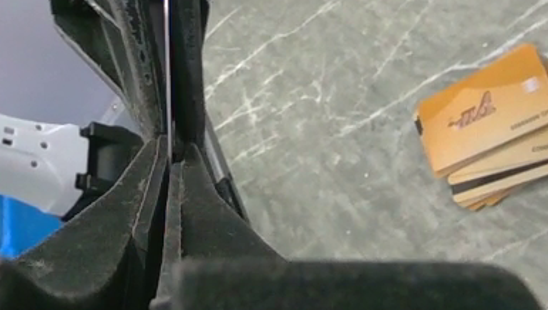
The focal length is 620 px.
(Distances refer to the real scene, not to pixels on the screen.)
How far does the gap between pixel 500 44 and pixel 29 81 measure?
1.926ft

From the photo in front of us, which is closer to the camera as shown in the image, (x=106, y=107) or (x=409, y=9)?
(x=409, y=9)

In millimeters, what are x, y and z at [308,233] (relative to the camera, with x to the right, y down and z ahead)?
(25, 61, 508)

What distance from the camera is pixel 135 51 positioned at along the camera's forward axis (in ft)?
0.523

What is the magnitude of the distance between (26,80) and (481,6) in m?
0.572

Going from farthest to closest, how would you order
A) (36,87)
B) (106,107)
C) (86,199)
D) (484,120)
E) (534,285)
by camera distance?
1. (106,107)
2. (36,87)
3. (86,199)
4. (484,120)
5. (534,285)

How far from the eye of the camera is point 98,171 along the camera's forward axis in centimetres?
51.3

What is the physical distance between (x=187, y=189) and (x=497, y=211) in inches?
12.97

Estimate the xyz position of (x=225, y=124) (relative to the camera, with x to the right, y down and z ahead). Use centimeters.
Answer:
(-5.1, -3.2, 63.9)

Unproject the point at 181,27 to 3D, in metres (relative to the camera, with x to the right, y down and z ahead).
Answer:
(-0.026, -0.035, 0.165)

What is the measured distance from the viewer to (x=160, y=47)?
165 mm

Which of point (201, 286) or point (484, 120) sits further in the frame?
point (484, 120)

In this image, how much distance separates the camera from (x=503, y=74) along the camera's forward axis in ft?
1.333

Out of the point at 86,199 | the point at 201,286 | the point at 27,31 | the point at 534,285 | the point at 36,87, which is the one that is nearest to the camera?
the point at 201,286

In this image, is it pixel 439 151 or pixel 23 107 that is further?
pixel 23 107

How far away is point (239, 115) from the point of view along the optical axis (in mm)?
622

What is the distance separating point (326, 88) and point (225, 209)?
451 mm

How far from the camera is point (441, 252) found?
0.419 meters

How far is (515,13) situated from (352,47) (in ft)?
0.463

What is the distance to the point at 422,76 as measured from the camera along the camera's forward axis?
47.1 centimetres

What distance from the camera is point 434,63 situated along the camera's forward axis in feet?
1.529

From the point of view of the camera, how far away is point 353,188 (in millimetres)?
489

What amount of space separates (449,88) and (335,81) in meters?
0.125
